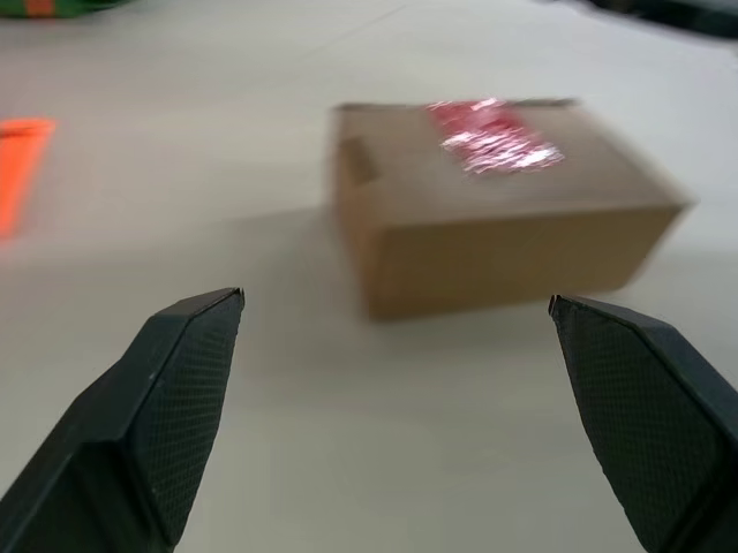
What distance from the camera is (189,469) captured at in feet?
0.235

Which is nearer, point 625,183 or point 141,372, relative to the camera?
point 141,372

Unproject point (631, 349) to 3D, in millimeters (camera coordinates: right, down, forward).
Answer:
(43, 12, 74)

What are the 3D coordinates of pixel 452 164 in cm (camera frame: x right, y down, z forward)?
(3.4, -4.5, 17.9)

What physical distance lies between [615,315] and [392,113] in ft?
0.505

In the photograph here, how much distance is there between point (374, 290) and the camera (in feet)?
0.579

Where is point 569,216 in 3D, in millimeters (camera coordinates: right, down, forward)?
(73, -23, 163)

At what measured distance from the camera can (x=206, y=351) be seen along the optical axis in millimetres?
79

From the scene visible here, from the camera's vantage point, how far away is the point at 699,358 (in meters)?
0.067

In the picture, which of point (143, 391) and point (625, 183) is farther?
point (625, 183)

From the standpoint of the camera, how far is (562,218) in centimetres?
16.4

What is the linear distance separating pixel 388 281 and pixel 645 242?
10.8cm

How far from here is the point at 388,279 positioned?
172 mm

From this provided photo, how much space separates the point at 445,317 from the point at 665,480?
0.415 ft

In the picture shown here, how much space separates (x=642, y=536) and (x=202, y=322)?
0.257ft

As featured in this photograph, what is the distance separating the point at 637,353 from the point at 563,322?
0.028 m

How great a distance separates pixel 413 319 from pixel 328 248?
0.184 feet

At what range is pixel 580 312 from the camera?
9.2cm

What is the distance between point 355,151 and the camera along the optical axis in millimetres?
186

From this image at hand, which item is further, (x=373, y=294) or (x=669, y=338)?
(x=373, y=294)

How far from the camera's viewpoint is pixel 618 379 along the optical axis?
0.076 meters
